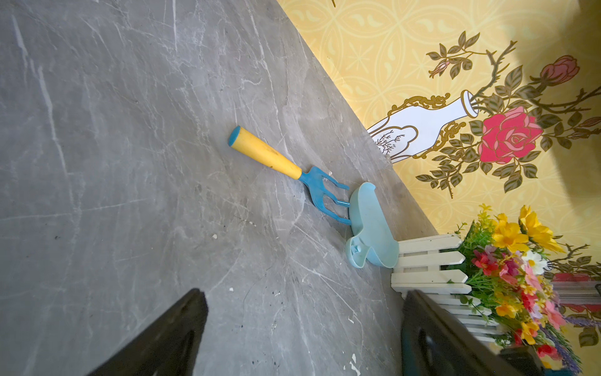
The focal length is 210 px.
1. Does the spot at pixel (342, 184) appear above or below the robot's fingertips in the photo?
Above.
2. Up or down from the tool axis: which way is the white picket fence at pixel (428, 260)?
Down.
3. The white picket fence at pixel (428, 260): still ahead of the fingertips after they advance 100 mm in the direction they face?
Yes.
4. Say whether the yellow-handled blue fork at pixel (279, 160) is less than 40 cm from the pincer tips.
Yes.
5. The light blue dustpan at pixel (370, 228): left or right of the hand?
Right.
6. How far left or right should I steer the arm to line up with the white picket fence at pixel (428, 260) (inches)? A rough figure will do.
Right 9 in.
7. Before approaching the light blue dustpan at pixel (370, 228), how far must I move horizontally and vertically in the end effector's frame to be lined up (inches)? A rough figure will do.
Right 5 in; down 6 in.
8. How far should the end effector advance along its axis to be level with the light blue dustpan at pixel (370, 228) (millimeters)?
Roughly 253 mm.
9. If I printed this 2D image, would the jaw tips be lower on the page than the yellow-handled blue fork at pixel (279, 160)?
Yes.
